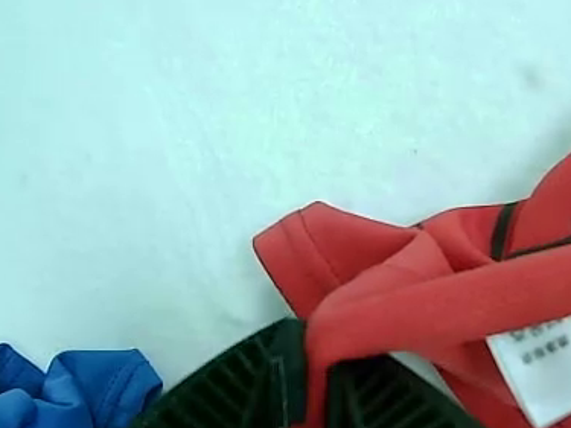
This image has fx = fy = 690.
Input: How much distance separates the camera from the spot at (212,66)?
Output: Around 273 millimeters.
Input: Can you tell how far the spot at (245,70) is from the camera?
Output: The camera is 265 millimeters from the spot at (245,70).
Input: Distance of the spot at (198,2) from the lens?
Output: Looks like 282 millimeters.
Input: distance camera the spot at (559,226)
Output: The depth is 176 millimeters.
Input: Next: the spot at (533,32) or the spot at (279,70), which is closer to the camera?
Output: The spot at (533,32) is in front.
Input: In the actual world, the spot at (212,66) is how far from the spot at (559,226)?
Output: approx 152 millimeters
